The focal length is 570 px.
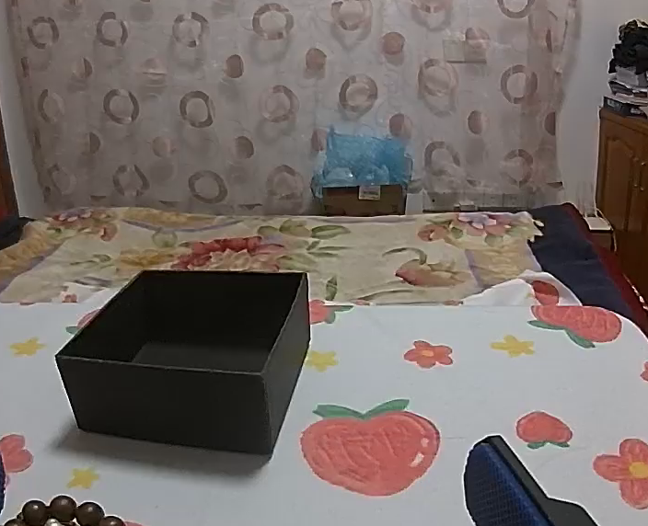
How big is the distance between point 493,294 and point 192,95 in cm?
156.7

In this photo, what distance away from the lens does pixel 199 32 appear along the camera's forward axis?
2037mm

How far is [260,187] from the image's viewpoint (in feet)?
7.438

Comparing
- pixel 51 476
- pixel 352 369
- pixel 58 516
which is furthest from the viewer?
pixel 352 369

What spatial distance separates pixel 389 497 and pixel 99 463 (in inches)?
6.51

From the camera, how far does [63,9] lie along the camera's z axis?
1988 mm

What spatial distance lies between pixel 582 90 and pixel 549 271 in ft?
4.191

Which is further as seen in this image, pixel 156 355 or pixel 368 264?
pixel 368 264

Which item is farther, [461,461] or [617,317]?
[617,317]

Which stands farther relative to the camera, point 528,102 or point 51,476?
point 528,102

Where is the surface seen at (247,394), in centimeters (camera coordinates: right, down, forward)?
(-3.9, 6.8, 28.7)

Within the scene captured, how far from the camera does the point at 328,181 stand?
2.112 meters

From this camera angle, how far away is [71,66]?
2.079 metres

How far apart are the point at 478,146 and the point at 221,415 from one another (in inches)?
79.96

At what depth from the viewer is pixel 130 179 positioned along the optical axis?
226.2 cm

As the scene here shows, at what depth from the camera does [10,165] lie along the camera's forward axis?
2.186 m

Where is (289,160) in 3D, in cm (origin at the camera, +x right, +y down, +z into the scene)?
(-13.2, -40.7, 222.8)

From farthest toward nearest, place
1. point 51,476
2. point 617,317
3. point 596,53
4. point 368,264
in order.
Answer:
1. point 596,53
2. point 368,264
3. point 617,317
4. point 51,476

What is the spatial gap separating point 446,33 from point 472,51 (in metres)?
0.117

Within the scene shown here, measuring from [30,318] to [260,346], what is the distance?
22.7 cm

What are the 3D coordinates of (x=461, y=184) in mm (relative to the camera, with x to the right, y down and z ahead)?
(550, -311, 2196)

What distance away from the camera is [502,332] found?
41.9 cm

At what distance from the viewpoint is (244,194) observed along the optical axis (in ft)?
7.476
